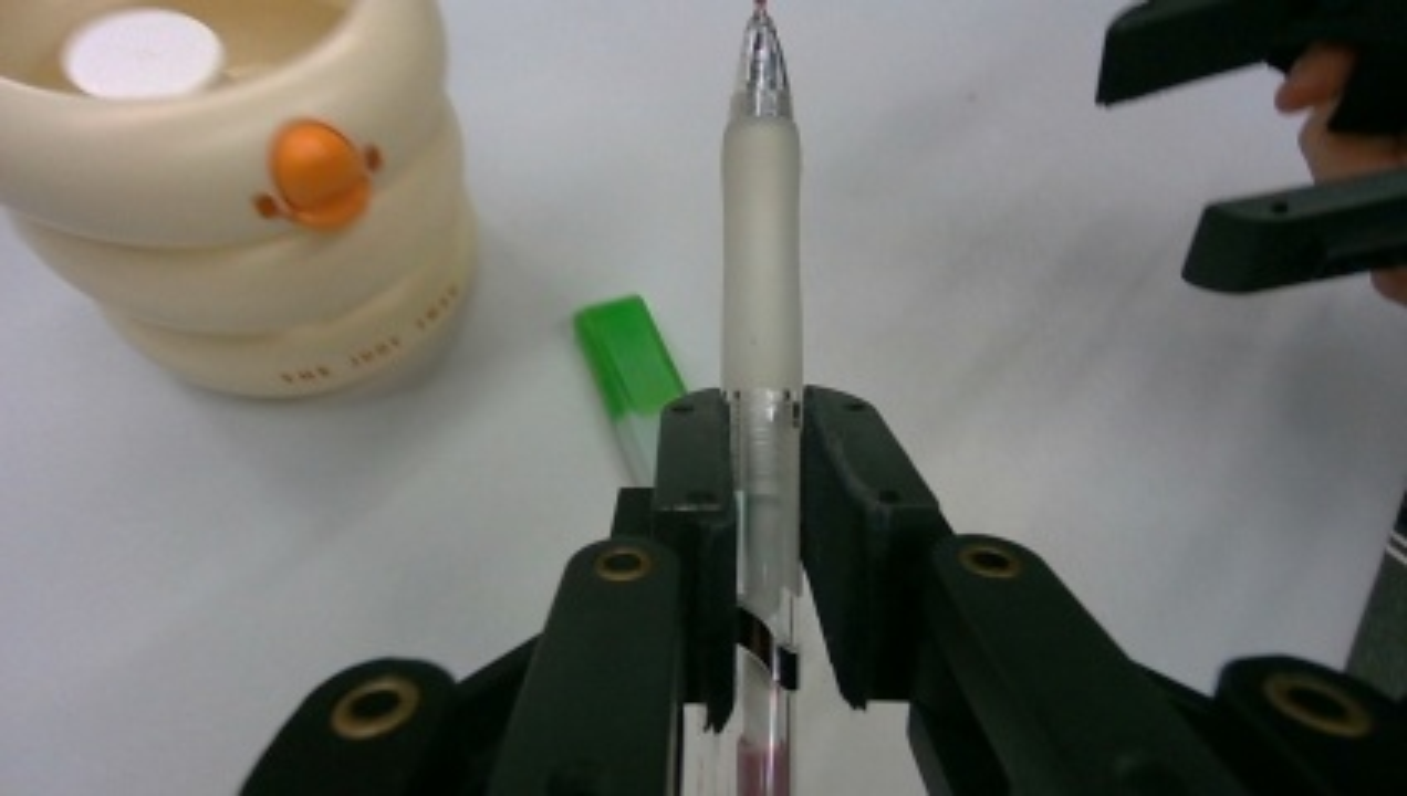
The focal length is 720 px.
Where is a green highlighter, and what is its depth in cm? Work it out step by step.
Position in the image: (618, 336)
Edge pixels: (605, 400), (676, 372)
Size in pixels = √((676 - 605)² + (400 - 372)²) = 76 px
Physical size ≈ 2.3 cm
Distance = focal length · physical size / size in pixels = 720 · 2.3 / 76 = 21.8 cm
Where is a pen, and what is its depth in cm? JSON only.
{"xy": [758, 137], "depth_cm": 10.7}
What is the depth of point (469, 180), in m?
0.258
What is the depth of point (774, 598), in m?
0.089
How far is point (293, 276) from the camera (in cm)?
16.0
